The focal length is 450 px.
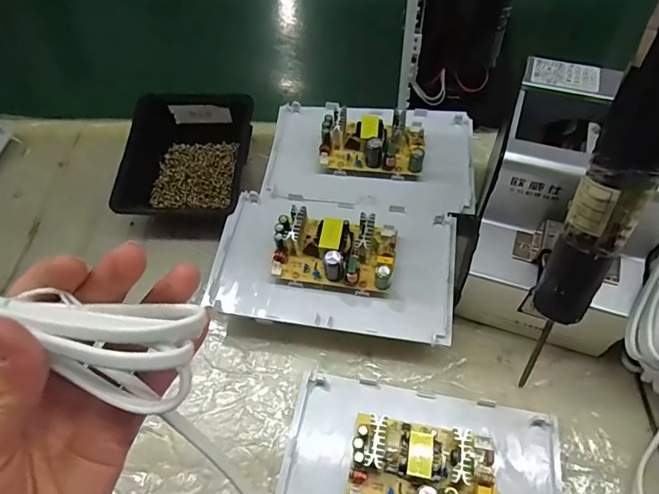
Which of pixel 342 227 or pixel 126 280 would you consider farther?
pixel 342 227

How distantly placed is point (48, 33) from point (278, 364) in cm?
138.5

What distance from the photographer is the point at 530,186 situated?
32.0 cm

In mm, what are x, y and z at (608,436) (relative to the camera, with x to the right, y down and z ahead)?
(210, 142, 339)

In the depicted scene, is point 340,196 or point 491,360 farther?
point 340,196

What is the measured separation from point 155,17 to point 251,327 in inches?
60.68

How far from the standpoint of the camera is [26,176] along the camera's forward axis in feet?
1.721

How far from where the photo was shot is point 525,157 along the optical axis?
312 millimetres

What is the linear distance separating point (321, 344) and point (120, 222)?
246 millimetres

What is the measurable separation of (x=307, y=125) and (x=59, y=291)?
328 millimetres

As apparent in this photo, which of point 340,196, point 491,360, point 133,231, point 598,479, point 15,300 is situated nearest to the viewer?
point 15,300

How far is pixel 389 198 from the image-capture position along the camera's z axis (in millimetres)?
417

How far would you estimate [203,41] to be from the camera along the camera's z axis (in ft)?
5.879

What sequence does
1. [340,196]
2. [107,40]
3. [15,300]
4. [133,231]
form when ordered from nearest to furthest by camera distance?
[15,300], [340,196], [133,231], [107,40]

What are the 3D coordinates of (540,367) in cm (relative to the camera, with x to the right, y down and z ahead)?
(17.5, 10.0, 37.2)

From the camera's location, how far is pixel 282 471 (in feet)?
1.101

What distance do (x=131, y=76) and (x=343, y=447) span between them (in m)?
1.647

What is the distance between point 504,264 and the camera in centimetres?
34.2

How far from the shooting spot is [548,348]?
381 mm

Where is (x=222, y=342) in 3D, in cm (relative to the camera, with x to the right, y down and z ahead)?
(-9.2, 8.3, 39.5)

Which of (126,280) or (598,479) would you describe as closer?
(126,280)

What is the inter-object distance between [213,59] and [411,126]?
1.638m

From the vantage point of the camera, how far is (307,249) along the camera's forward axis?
380 millimetres
